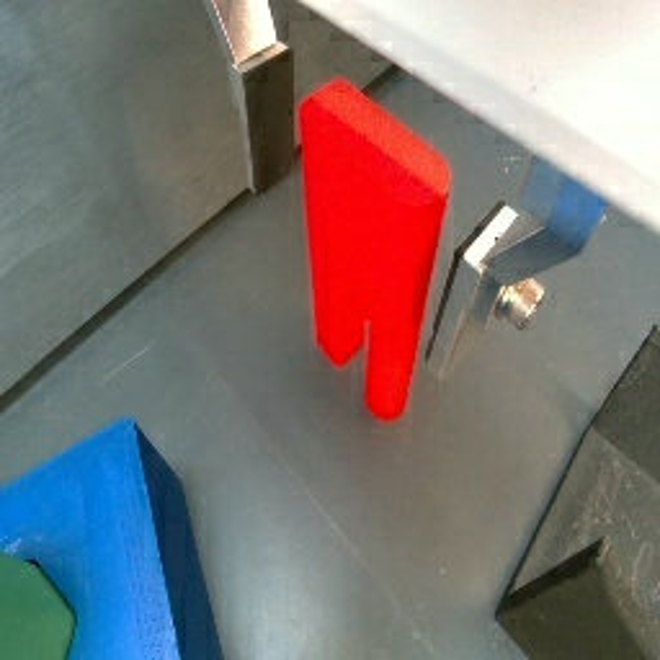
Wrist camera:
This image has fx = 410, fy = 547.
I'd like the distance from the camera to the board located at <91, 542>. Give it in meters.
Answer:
About 0.123 meters.
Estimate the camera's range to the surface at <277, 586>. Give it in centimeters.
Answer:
Around 16.1 centimeters.
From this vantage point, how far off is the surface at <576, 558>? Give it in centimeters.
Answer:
Around 10.4 centimeters.
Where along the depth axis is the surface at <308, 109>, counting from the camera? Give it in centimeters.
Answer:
I'd estimate 12.6 centimeters.
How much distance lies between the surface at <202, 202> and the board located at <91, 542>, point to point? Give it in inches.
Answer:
I'd say 6.2 inches.
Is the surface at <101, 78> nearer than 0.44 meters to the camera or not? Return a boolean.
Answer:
True
